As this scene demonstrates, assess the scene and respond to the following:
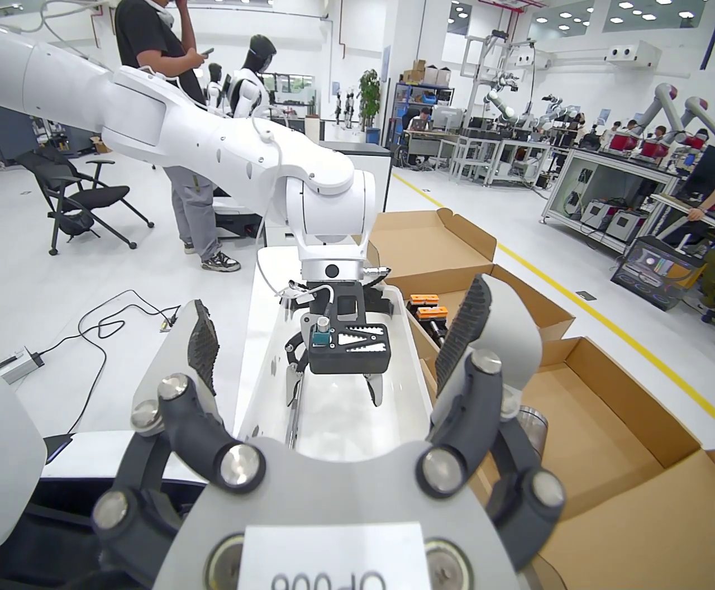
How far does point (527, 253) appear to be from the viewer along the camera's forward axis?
2535 mm

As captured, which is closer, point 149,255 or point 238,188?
point 238,188

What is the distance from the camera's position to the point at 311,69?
496.9cm

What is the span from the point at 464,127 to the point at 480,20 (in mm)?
2312

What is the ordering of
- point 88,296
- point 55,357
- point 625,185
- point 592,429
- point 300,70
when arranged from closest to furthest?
point 592,429, point 55,357, point 88,296, point 625,185, point 300,70

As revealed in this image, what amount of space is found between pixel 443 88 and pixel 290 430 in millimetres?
5641

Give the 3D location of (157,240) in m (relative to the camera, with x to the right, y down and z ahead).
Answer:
(-1.597, -0.367, 2.244)

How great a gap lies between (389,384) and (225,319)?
1339 mm

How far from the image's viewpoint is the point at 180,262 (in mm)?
1976

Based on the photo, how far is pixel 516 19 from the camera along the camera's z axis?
15.045ft

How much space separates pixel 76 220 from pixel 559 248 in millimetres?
4458

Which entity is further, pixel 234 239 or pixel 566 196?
pixel 566 196

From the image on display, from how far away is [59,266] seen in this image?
6.145ft

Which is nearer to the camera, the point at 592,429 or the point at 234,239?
the point at 592,429

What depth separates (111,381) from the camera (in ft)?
3.77

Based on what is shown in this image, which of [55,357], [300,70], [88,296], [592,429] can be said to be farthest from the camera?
[300,70]

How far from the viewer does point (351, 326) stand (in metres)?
0.23

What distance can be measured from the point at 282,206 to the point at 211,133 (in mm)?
119

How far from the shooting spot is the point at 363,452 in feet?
1.10

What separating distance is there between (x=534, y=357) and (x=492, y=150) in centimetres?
554.5

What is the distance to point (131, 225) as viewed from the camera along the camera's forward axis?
8.035 feet

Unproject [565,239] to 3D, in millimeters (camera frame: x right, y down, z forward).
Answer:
(2424, -488, 2856)

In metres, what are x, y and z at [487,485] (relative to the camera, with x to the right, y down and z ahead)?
(0.139, 0.199, 0.253)
